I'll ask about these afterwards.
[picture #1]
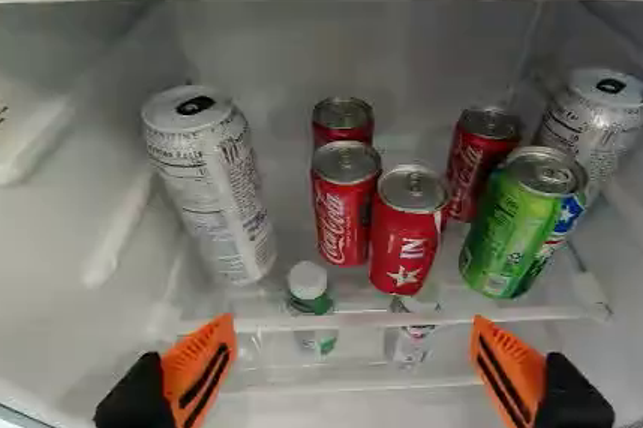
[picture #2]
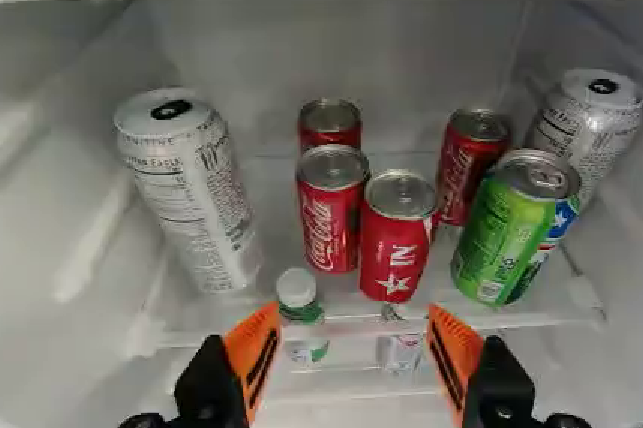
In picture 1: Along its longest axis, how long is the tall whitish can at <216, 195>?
About 6.3 inches.

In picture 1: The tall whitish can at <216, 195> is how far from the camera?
About 9.4 inches.

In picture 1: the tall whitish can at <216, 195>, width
About 2.3 inches.

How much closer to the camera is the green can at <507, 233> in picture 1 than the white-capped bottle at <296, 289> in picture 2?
4.1 inches.

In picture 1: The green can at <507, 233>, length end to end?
About 4.9 inches.

